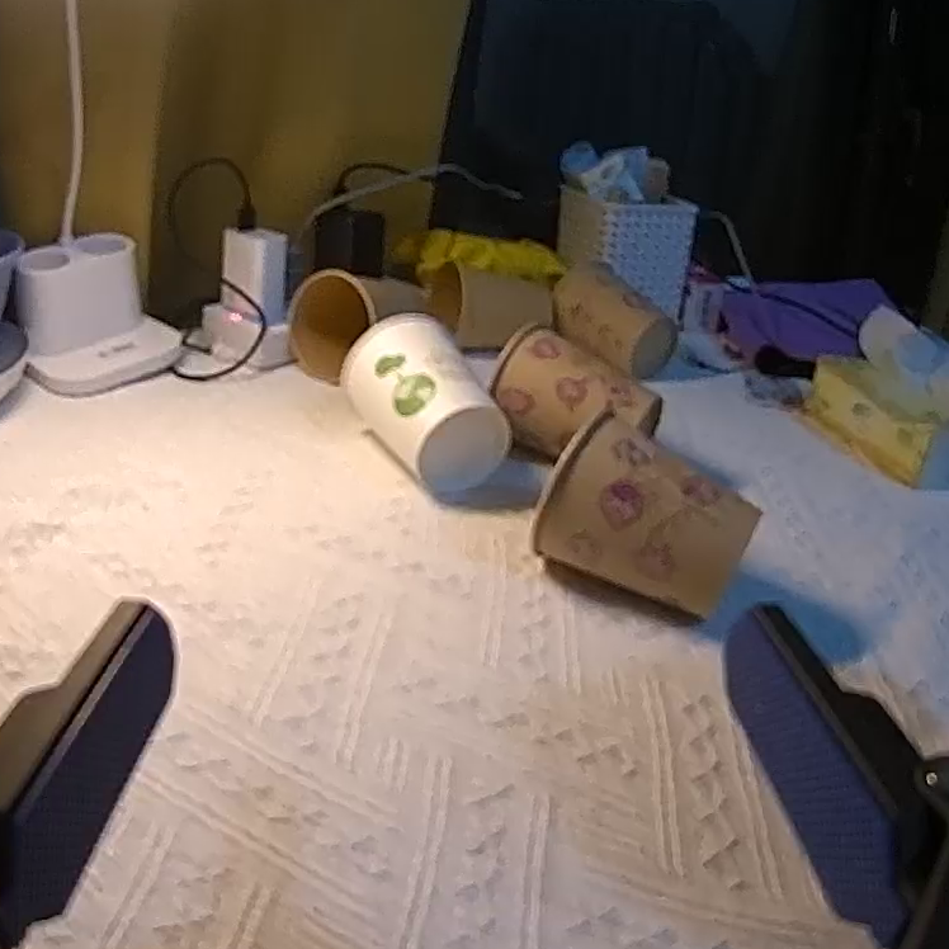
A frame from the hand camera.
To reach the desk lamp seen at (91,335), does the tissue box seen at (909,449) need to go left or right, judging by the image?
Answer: Left
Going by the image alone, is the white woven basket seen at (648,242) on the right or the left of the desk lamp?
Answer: Right
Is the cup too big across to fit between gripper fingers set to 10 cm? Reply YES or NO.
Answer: NO
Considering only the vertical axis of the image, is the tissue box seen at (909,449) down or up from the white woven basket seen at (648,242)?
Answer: Down
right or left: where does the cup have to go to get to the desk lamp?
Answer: Left
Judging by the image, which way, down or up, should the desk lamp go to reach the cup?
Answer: Down
